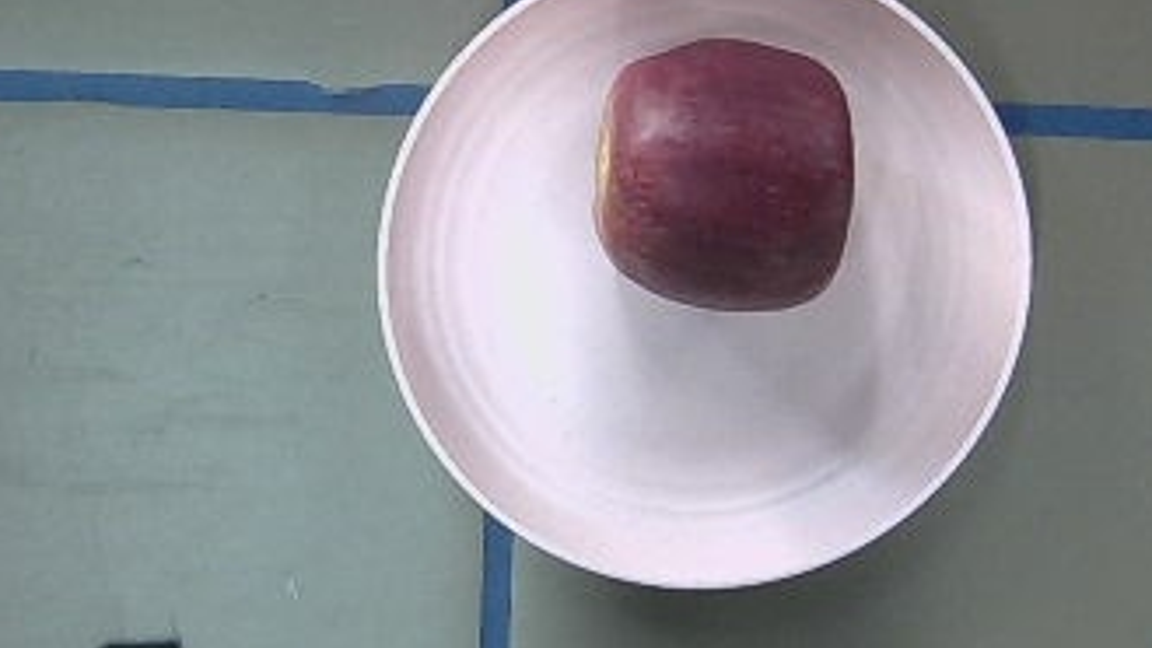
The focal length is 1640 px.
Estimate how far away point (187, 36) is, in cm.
50.7
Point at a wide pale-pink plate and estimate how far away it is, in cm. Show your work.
Location: (561, 450)
Opposite edges: (379, 264), (1034, 264)
Apparent size = 1034 − 379 = 655 px
Real size ≈ 19.7 cm
Distance = focal length × real size ÷ apparent size = 1640 × 19.7 ÷ 655 = 49.3 cm
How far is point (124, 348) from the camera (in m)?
0.523
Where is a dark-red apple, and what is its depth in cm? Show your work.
Location: (726, 176)
Opposite edges: (723, 40), (723, 309)
Apparent size = 309 − 40 = 269 px
Real size ≈ 7.4 cm
Distance = focal length × real size ÷ apparent size = 1640 × 7.4 ÷ 269 = 45.1 cm
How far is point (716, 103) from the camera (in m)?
0.436
